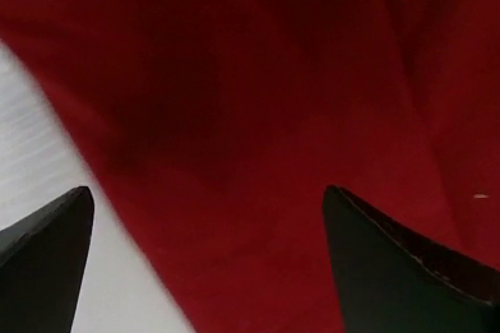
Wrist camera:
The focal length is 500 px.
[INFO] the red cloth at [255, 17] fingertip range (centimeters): 5.8
